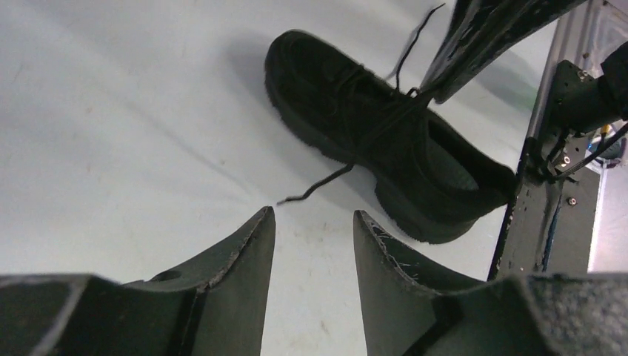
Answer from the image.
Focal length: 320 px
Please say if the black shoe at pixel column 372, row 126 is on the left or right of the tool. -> right
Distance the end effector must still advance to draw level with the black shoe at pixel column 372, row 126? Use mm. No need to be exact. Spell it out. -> one hundred thirty-eight millimetres
